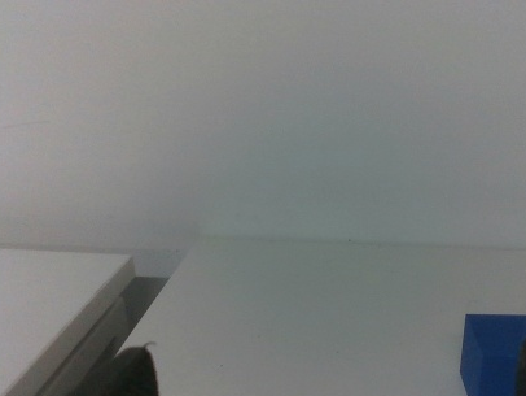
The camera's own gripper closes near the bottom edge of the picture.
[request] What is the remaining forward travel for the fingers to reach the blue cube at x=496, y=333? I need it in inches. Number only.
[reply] 9.9
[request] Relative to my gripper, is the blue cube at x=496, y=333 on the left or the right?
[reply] right
